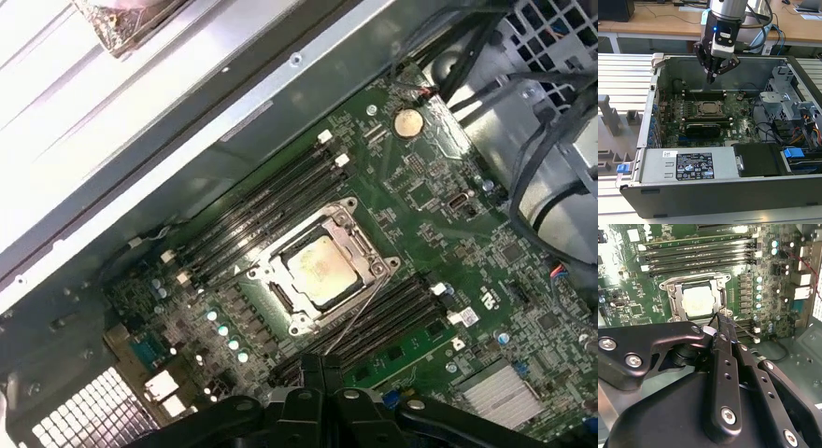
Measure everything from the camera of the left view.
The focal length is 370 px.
What depth does the camera see the point at x=158, y=232 at? Reply in plain English. About 10.6 inches.
How far is the cpu cover at x=362, y=249 from me, looking through this camera? Reply in plain English. It's roughly 10.9 inches from the lens.
The point at x=220, y=64 is how far from the camera? Reply in plain English. 11.8 inches.
Estimate depth: the point at x=546, y=394. Reply in plain English. 11.0 inches, roughly.
Looking from the camera, how much further away is the point at x=117, y=362 than the point at x=293, y=401? Reply in plain English. Around 6.7 inches, I think.
What's the depth to the point at x=165, y=54? Reply in plain English. The depth is 12.0 inches.
Camera-to-point at x=581, y=410 range? Reply in plain English. Somewhere near 10.9 inches.
